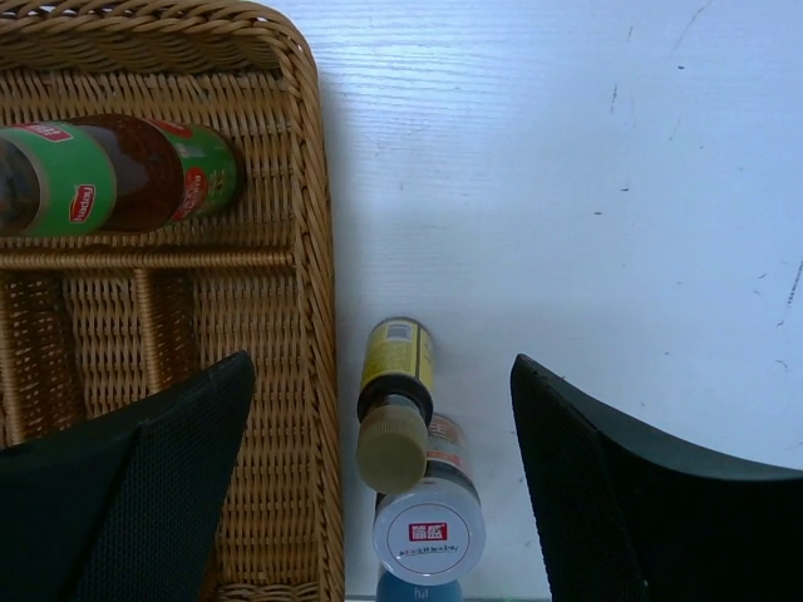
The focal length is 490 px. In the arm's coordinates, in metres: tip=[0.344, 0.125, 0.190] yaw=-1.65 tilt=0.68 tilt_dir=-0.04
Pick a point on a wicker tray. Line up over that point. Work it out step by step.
Wicker tray: at (109, 319)
Spot straight below the gripper: (401, 276)
Error right in the picture ≈ -0.196 m
Error up in the picture ≈ -0.030 m
Picture right, in the arm's axes = (cos(yaw), sin(yaw)) = (cos(-1.65), sin(-1.65)) = (-0.079, -0.997)
Picture up, in the arm's axes = (-sin(yaw), cos(yaw)) = (0.997, -0.079)
Move = error right × picture right + error up × picture up = -0.196 × (-0.079, -0.997) + (-0.030) × (0.997, -0.079) = (-0.014, 0.198) m
New position = tip + move = (0.344, 0.125) + (-0.014, 0.198) = (0.330, 0.323) m
Length of the move = √((-0.014)² + 0.198²) = 0.198 m
Already lined up (within 0.02 m)? 0.198 ≥ 0.02, so no
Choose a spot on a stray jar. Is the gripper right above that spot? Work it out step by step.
Stray jar: at (394, 404)
Spot straight below the gripper: (401, 276)
Error right in the picture ≈ 0.001 m
Error up in the picture ≈ -0.036 m
Picture right, in the arm's axes = (cos(yaw), sin(yaw)) = (cos(-1.65), sin(-1.65)) = (-0.079, -0.997)
Picture up, in the arm's axes = (-sin(yaw), cos(yaw)) = (0.997, -0.079)
Move = error right × picture right + error up × picture up = 0.001 × (-0.079, -0.997) + (-0.036) × (0.997, -0.079) = (-0.036, 0.002) m
New position = tip + move = (0.344, 0.125) + (-0.036, 0.002) = (0.308, 0.127) m
Length of the move = √((-0.036)² + 0.002²) = 0.036 m
Lined up (within 0.02 m)? 0.036 ≥ 0.02, so no
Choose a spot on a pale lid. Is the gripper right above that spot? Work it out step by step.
Pale lid: at (392, 444)
Spot straight below the gripper: (401, 276)
Error right in the picture ≈ 0.001 m
Error up in the picture ≈ -0.043 m
Picture right, in the arm's axes = (cos(yaw), sin(yaw)) = (cos(-1.65), sin(-1.65)) = (-0.079, -0.997)
Picture up, in the arm's axes = (-sin(yaw), cos(yaw)) = (0.997, -0.079)
Move = error right × picture right + error up × picture up = 0.001 × (-0.079, -0.997) + (-0.043) × (0.997, -0.079) = (-0.043, 0.002) m
New position = tip + move = (0.344, 0.125) + (-0.043, 0.002) = (0.301, 0.127) m
Length of the move = √((-0.043)² + 0.002²) = 0.043 m
Lined up (within 0.02 m)? 0.043 ≥ 0.02, so no
